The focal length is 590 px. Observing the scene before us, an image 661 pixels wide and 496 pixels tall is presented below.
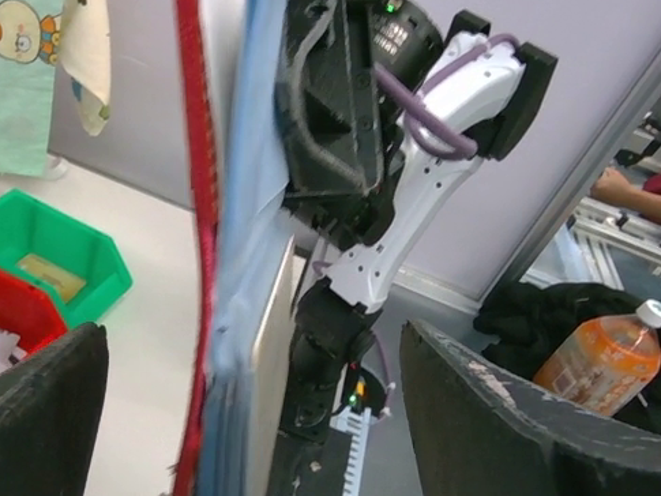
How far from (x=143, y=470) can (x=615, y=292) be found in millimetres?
752

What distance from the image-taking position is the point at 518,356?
86.4cm

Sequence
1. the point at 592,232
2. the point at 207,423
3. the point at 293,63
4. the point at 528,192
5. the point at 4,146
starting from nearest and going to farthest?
the point at 207,423 < the point at 293,63 < the point at 4,146 < the point at 528,192 < the point at 592,232

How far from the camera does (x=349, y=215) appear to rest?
0.360m

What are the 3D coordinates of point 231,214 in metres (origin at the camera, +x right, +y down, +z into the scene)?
(-0.018, -0.006, 0.107)

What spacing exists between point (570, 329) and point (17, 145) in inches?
31.48

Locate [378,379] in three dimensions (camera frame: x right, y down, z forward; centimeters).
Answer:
(5.9, 16.9, 77.0)

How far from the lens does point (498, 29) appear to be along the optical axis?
2.516ft

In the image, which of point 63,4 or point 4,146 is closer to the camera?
point 63,4

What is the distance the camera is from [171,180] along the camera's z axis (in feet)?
3.177

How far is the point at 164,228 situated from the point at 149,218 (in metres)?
0.028

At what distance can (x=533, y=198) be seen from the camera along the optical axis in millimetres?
886

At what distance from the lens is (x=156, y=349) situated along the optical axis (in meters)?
0.670

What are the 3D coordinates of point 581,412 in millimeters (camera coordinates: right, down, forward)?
(36, 24, 91)

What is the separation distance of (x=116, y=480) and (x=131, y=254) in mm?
327

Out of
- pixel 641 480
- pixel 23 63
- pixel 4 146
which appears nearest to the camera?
pixel 641 480

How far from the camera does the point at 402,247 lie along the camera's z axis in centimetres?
60.5

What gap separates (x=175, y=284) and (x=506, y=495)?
71.6cm

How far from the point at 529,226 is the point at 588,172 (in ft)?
0.374

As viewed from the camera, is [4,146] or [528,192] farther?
[528,192]

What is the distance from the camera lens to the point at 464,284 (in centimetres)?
98.5

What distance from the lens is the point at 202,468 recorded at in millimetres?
112

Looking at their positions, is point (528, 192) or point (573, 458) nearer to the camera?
point (573, 458)
